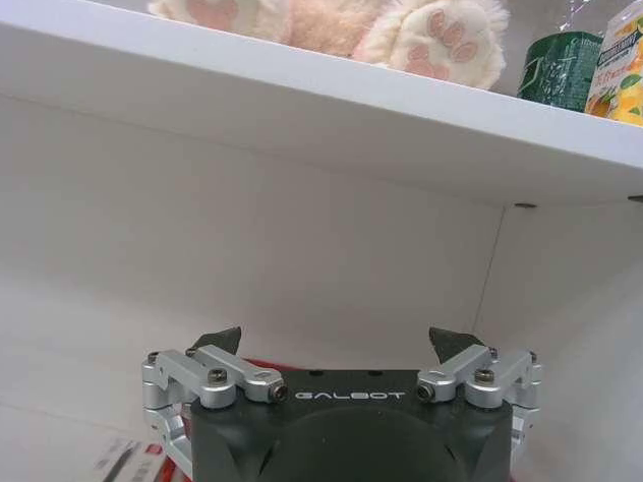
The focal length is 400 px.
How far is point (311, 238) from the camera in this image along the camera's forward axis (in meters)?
0.416

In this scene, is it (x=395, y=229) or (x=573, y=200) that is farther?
(x=395, y=229)

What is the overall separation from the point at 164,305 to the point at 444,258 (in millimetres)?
300

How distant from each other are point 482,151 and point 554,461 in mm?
212

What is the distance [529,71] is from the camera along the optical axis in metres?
0.287

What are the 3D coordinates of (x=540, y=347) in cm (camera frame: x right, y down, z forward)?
(16.8, 8.1, 30.3)

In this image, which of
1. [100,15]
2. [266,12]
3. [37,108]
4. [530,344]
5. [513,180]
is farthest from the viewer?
[37,108]

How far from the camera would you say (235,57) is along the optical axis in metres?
0.171

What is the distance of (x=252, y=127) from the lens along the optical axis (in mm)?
283

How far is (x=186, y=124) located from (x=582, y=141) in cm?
28.3

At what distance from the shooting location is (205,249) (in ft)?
1.364

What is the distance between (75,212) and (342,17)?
334 millimetres

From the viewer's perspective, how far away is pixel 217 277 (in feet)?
1.370

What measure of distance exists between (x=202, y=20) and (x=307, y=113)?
6.6 centimetres

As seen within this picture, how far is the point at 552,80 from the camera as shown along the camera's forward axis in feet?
0.891

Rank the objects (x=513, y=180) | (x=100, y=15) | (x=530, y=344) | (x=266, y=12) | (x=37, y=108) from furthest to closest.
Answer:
(x=37, y=108) → (x=530, y=344) → (x=513, y=180) → (x=266, y=12) → (x=100, y=15)

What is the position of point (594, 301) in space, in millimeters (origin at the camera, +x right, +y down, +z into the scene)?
(178, 39, 258)

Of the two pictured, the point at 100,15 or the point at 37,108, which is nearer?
the point at 100,15

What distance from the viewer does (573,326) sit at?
0.894 ft

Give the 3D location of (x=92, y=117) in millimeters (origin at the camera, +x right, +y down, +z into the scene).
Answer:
(-237, -128, 406)

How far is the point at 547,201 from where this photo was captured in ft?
1.036

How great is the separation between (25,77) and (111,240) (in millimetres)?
176

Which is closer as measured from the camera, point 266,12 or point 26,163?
point 266,12
